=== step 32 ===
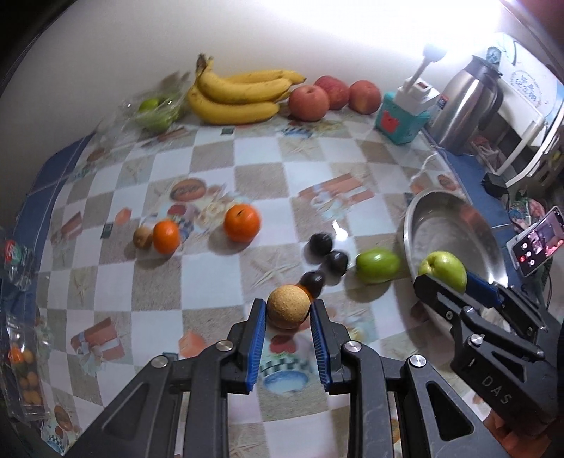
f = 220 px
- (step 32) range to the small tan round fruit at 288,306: 11.4 centimeters
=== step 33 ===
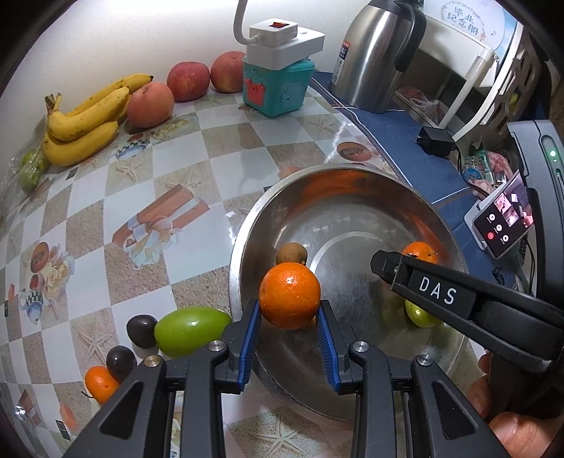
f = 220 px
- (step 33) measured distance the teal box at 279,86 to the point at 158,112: 16.4 centimeters
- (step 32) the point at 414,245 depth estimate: 25.1 centimeters
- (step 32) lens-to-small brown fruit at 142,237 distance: 20.6 centimeters
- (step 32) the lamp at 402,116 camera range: 29.1 centimeters
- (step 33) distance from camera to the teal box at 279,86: 21.7 centimeters
